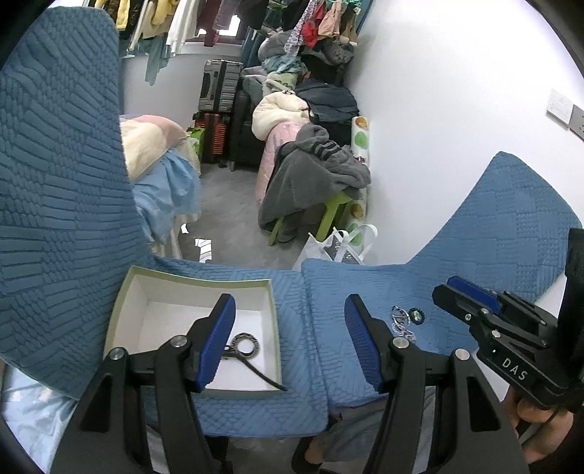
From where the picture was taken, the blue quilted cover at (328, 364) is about 37 centimetres away.
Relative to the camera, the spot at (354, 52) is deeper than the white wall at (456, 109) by 65 centimetres.
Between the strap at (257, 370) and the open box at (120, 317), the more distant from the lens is the strap.
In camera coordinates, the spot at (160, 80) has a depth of 146 centimetres.
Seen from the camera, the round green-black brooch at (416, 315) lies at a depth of 52 centimetres.
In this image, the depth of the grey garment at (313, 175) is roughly 83 centimetres.
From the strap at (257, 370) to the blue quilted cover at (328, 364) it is 13 centimetres.
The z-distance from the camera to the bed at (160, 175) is 49 centimetres.
